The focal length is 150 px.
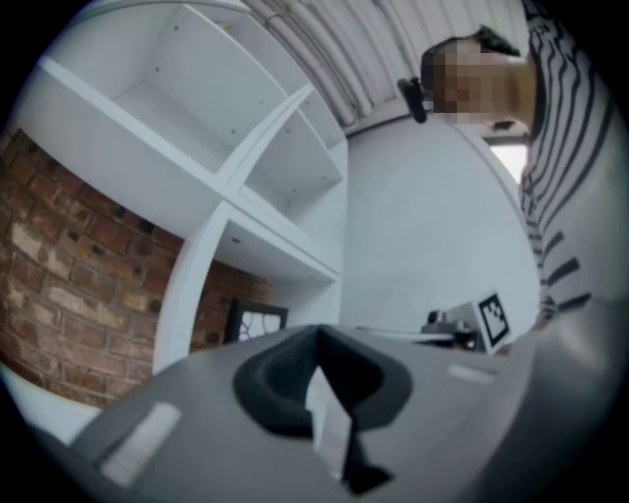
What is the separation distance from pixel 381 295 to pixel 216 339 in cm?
72.2

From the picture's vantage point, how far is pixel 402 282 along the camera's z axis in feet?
2.221

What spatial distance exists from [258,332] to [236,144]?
0.552m

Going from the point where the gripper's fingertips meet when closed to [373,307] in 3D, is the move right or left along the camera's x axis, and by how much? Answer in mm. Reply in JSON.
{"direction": "right", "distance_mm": 287}

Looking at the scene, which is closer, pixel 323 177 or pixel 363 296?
pixel 323 177

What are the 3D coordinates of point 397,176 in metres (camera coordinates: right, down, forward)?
(0.604, -0.554, 0.956)

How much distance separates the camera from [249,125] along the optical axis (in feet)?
1.094

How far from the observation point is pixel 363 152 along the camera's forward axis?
1.271m

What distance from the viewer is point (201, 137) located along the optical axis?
328 mm

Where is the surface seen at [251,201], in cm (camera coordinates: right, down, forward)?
(-7.8, -5.9, 16.5)

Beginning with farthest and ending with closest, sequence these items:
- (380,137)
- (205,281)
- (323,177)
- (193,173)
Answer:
(380,137), (323,177), (205,281), (193,173)

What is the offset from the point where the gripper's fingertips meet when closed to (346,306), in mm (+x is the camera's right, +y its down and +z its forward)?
(159, 253, 671)

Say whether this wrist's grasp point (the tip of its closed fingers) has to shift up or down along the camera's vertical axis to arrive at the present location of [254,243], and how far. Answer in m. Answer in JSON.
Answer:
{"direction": "up", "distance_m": 0.064}

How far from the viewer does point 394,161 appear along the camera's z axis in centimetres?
102.6

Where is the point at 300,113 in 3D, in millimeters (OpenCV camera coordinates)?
(-39, -333, 282)

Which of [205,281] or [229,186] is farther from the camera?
[205,281]

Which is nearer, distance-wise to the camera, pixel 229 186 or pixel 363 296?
pixel 229 186

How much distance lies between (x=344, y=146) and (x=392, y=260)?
2.021ft

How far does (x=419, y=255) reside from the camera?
26.92 inches

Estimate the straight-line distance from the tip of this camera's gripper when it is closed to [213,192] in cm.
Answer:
16.2

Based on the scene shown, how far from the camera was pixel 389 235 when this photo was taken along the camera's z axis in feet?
2.680

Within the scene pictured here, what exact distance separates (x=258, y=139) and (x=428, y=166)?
1.208 meters

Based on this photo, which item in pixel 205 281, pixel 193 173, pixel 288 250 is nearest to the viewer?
pixel 193 173

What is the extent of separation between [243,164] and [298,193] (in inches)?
15.64

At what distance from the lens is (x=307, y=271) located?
0.285m

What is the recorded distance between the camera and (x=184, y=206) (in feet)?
0.513

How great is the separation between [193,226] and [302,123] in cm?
34.3
